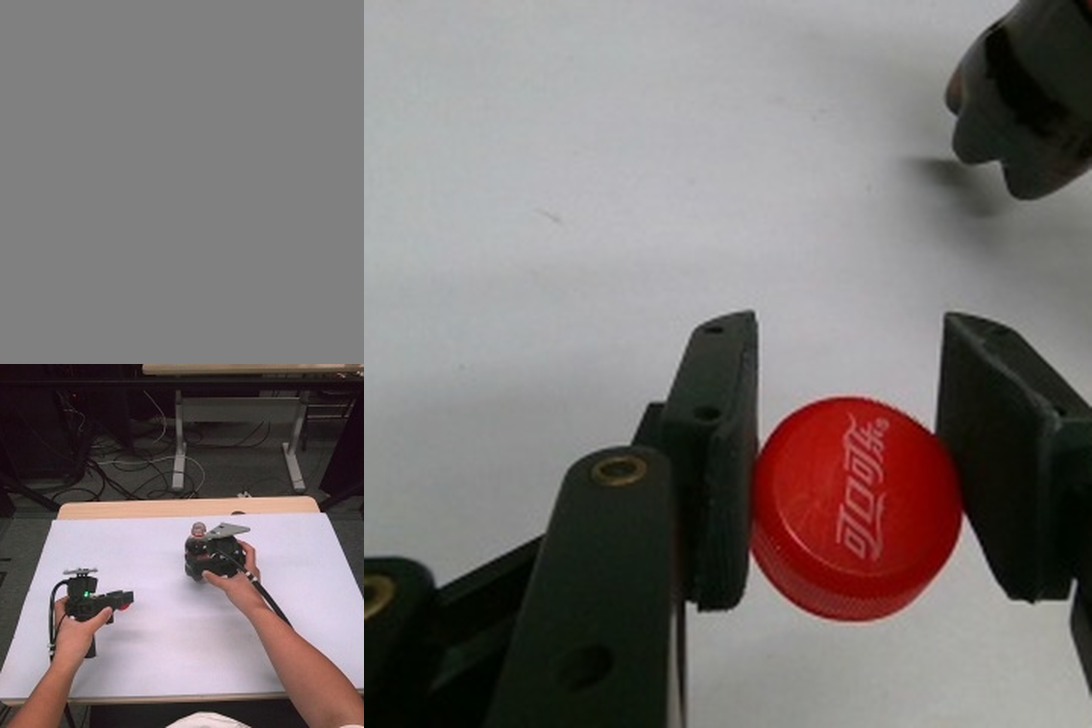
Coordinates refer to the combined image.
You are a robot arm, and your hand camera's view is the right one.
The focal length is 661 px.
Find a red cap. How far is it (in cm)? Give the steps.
Pixel: (854, 504)
Opposite edges: (854, 399), (854, 620)
Size in the image = 620 - 399 = 221 px
Actual size: about 3.1 cm
Distance = focal length * actual size / size in the image = 661 * 3.1 / 221 = 9.3 cm
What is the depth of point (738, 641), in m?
0.16
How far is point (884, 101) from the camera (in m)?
0.28
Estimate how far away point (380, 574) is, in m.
0.06
